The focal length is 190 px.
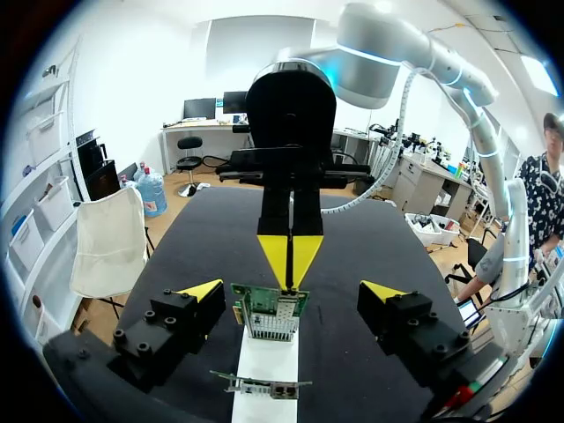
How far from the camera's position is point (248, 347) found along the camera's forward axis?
0.671 ft

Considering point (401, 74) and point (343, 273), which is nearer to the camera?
point (343, 273)

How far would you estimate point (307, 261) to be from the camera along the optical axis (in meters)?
0.123

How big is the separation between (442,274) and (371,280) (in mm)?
1709

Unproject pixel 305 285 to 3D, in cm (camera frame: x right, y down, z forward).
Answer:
(2.6, 12.7, 31.7)

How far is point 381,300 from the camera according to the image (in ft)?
0.256

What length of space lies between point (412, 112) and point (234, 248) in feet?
10.868

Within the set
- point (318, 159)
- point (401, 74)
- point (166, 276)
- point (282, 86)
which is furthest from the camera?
point (401, 74)

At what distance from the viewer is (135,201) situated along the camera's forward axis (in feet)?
2.390

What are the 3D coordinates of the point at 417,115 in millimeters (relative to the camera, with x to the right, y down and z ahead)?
(2100, -1671, 2207)

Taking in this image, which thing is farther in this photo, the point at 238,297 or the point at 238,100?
the point at 238,100

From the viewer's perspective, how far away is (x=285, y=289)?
12.1 centimetres

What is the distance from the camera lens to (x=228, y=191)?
1.832ft

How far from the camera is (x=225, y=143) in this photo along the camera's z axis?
2699mm

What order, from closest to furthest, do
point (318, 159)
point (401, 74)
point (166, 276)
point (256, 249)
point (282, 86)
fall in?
point (282, 86) → point (318, 159) → point (166, 276) → point (256, 249) → point (401, 74)

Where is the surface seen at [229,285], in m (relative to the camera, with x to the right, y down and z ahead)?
(-0.107, 0.122, 0.298)

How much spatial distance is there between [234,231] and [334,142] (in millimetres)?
2475

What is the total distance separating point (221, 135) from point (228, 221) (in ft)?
8.848

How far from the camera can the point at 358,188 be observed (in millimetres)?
2257

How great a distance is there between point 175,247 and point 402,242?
56.6 centimetres

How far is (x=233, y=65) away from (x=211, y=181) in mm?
1888

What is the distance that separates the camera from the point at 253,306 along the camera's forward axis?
15.7cm

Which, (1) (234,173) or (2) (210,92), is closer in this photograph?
(1) (234,173)
